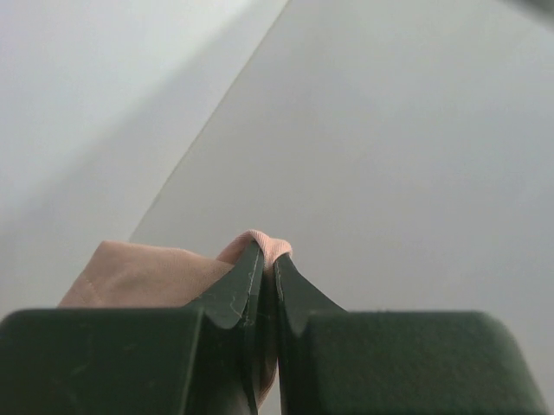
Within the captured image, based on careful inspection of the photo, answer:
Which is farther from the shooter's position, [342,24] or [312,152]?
[342,24]

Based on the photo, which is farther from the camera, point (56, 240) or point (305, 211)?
point (305, 211)

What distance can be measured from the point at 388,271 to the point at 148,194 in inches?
13.31

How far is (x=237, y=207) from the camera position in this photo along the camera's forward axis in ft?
1.521

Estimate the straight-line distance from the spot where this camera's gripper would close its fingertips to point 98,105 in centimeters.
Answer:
27.0

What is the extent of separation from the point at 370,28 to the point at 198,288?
46.4 cm

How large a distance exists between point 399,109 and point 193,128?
28.4 centimetres

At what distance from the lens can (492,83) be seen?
42.3 centimetres

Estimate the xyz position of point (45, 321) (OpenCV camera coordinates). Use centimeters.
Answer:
(-2.2, 1.1, 3.3)

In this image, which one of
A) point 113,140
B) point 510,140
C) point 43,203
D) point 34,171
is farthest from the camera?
point 510,140

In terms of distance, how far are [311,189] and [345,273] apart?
116 millimetres

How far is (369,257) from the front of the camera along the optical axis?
41.7 cm

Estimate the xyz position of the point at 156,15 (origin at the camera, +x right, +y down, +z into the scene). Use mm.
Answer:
(-111, -190, 327)

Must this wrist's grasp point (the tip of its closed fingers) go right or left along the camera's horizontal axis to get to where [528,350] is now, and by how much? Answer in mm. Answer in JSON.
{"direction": "right", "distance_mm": 25}

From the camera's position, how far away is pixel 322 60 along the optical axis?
0.480 meters

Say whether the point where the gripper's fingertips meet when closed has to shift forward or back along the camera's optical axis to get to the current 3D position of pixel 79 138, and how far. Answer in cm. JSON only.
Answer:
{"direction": "forward", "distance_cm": 17.9}

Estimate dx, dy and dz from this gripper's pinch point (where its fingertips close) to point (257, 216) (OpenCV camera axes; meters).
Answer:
(-0.016, -0.010, 0.305)

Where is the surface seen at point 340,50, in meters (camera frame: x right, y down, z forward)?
(0.100, -0.227, 0.479)

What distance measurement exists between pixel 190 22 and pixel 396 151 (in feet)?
0.946

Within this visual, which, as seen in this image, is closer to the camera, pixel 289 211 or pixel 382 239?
pixel 382 239

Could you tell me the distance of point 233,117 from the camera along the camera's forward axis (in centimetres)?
49.3

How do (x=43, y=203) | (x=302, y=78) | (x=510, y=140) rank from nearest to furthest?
(x=43, y=203)
(x=510, y=140)
(x=302, y=78)

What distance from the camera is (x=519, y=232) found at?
15.48 inches

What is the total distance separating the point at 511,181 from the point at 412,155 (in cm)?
11.6

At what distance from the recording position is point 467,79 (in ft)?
1.415

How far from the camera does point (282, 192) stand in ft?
1.488

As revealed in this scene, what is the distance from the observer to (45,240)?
1.169 feet
